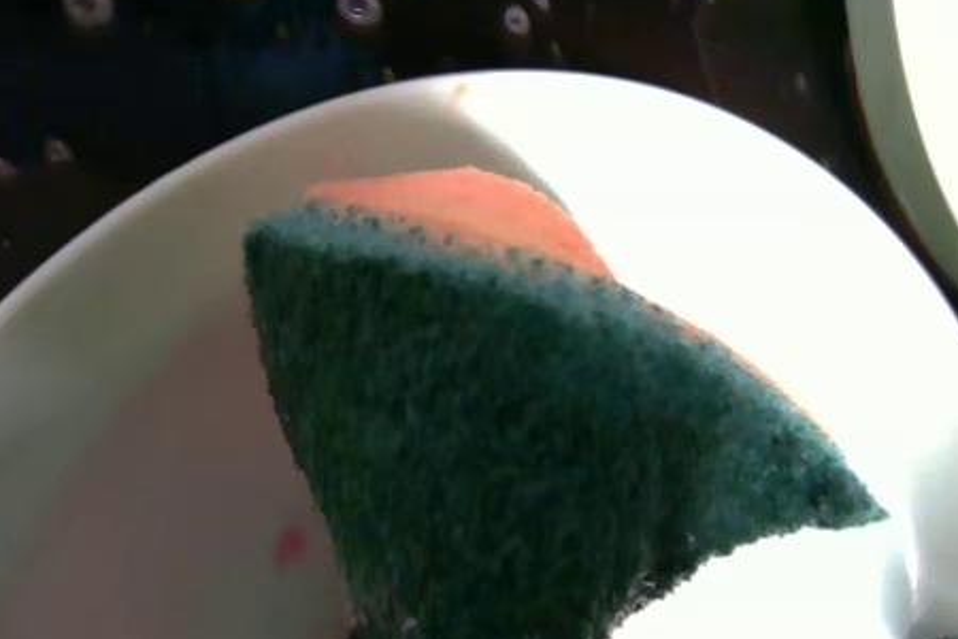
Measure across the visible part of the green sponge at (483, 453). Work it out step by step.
Actual size ≈ 4.2 cm
Edges: (321, 511), (740, 362)
Size in the image = sqrt((740 - 321)^2 + (511 - 362)^2) = 445 px
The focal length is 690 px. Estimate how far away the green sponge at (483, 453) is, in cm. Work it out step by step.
Depth = focal length * actual size / size in the image = 690 * 4.2 / 445 = 6.5 cm
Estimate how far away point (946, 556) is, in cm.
13.2
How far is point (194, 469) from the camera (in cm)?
9.4
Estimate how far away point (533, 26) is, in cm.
11.1
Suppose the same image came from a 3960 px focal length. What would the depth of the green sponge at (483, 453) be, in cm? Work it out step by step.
Depth = focal length * actual size / size in the image = 3960 * 4.2 / 445 = 37.4 cm
